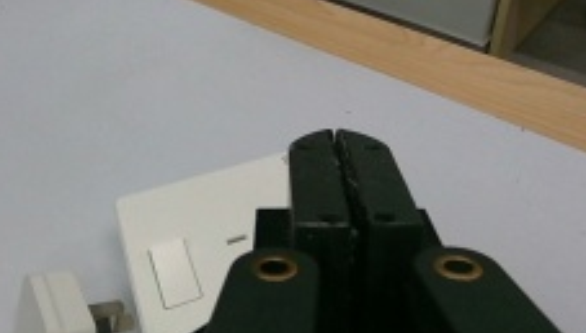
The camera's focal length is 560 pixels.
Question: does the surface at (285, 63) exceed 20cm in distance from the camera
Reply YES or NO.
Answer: YES

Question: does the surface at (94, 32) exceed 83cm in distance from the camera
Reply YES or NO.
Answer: NO

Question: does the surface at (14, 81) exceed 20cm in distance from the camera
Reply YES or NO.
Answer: YES

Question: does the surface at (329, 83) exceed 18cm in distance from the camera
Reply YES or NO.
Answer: YES

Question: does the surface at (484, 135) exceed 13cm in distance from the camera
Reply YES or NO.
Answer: YES

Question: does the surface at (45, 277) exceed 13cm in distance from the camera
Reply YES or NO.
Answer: YES

